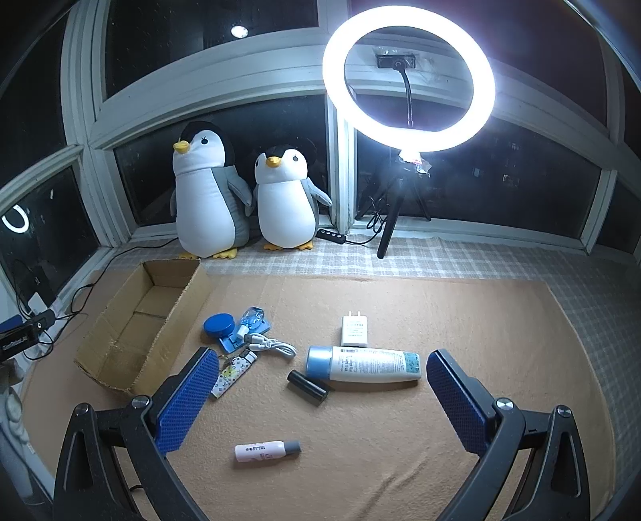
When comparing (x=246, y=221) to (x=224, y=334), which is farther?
(x=246, y=221)

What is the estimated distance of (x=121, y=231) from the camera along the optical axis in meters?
0.593

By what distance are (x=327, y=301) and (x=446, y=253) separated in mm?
293

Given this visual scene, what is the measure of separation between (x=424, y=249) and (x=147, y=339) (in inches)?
22.34

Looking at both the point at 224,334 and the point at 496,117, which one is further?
the point at 496,117

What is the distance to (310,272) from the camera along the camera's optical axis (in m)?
0.458

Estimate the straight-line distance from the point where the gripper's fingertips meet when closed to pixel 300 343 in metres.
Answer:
0.215

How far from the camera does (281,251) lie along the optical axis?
20.31 inches

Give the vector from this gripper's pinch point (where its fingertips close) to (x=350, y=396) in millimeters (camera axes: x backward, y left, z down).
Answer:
(-140, -32, 106)

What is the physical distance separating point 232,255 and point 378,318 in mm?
329

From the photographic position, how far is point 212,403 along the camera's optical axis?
261 millimetres

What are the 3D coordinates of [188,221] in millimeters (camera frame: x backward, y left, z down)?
(-454, 280, -118)

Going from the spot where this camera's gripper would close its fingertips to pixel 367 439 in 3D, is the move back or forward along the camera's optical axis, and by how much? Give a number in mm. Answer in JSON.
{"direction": "forward", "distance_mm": 98}

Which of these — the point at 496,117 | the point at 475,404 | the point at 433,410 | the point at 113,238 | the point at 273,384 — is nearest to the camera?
the point at 475,404

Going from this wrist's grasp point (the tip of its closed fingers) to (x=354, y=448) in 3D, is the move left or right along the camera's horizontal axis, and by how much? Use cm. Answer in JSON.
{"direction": "right", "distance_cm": 3.4}

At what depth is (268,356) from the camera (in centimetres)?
31.8

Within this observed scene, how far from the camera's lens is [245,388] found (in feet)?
0.923

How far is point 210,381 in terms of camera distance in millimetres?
98

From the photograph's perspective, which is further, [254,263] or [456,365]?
[254,263]

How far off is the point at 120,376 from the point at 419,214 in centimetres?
70.9

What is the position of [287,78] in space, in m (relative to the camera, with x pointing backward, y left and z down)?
(-0.339, 0.064, -0.362)

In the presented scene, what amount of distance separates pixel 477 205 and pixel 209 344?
0.663m

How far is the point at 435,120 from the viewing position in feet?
1.275

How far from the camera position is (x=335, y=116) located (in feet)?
1.311

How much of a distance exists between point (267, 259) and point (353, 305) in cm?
21.1

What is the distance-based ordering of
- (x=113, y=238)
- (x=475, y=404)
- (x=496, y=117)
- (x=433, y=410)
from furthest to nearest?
(x=113, y=238)
(x=496, y=117)
(x=433, y=410)
(x=475, y=404)

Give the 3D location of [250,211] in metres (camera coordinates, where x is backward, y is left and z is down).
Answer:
(-0.494, 0.151, -0.141)
